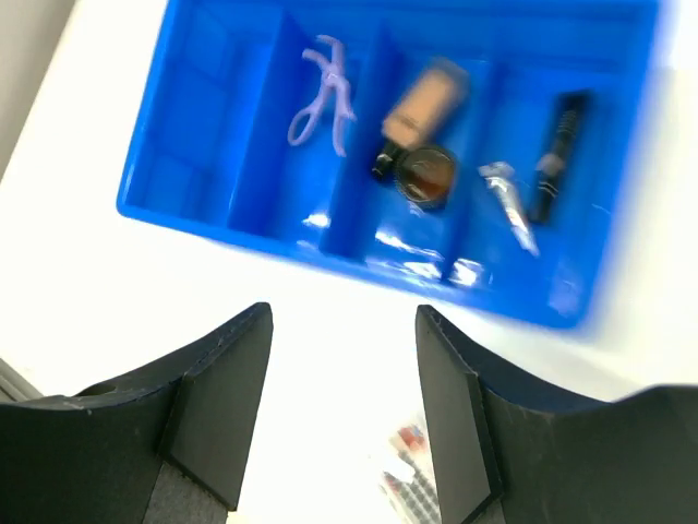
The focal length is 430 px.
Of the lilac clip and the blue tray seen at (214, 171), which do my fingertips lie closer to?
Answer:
the lilac clip
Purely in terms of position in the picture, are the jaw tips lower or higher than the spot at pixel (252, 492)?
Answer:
higher
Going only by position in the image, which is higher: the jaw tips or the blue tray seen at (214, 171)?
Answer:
the blue tray seen at (214, 171)
